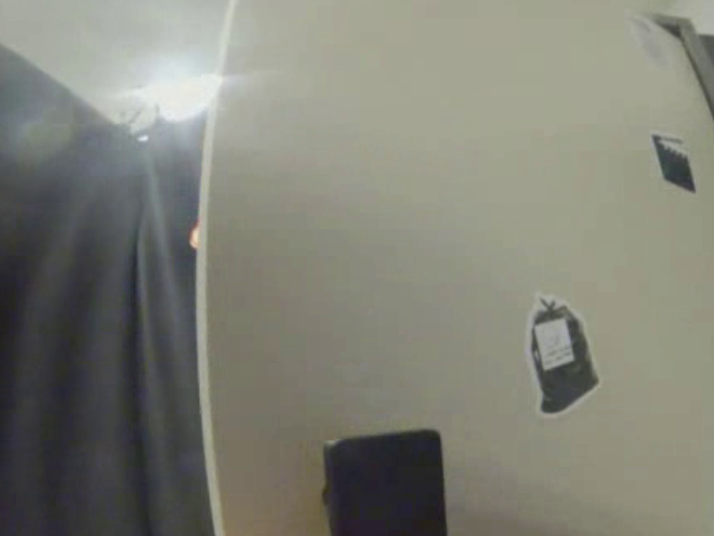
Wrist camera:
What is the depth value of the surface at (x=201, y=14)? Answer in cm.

182.3cm from the camera.

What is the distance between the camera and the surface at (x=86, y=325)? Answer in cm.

About 92.1cm from the camera.

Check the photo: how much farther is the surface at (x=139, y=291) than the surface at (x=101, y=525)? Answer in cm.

About 24.1cm.

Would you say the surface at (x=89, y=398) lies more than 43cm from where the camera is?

yes

